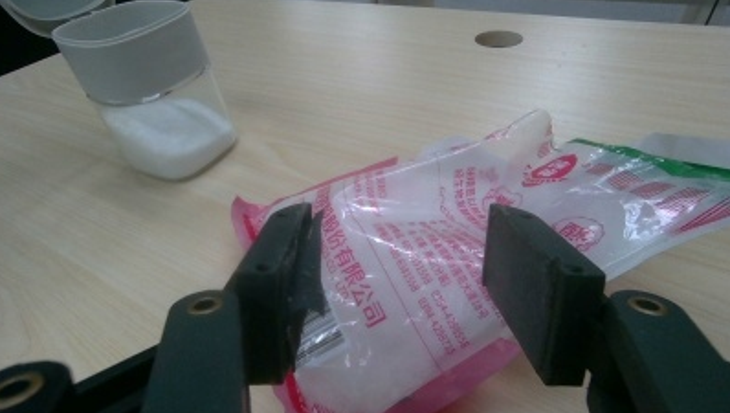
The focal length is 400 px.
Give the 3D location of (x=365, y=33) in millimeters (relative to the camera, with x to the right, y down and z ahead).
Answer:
(1, -206, 475)

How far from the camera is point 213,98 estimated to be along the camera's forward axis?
0.954 ft

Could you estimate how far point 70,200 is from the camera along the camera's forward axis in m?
0.295

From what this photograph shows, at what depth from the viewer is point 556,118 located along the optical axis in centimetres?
30.0

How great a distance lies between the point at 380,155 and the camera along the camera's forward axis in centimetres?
29.1

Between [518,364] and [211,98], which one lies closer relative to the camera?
[518,364]

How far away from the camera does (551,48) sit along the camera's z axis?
38.8 cm

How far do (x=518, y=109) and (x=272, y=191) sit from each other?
0.662 ft

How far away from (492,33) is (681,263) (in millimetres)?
319

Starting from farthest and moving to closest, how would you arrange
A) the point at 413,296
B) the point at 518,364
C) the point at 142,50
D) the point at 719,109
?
the point at 719,109 → the point at 142,50 → the point at 518,364 → the point at 413,296

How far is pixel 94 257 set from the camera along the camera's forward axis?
0.813ft

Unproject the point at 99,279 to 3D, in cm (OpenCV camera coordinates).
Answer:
(-15.7, 4.3, 23.4)

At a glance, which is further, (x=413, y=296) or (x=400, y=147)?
(x=400, y=147)

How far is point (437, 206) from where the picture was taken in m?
0.177

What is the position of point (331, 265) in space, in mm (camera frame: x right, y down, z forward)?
(-13, 23, 155)

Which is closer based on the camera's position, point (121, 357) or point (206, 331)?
point (206, 331)

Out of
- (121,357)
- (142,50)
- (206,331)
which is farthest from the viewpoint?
(142,50)

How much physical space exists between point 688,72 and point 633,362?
14.87 inches

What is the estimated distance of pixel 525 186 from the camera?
180 millimetres

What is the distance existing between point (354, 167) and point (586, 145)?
14.6cm

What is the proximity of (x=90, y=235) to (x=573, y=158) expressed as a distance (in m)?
0.293

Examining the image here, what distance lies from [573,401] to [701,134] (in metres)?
0.219

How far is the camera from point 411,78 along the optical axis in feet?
1.236
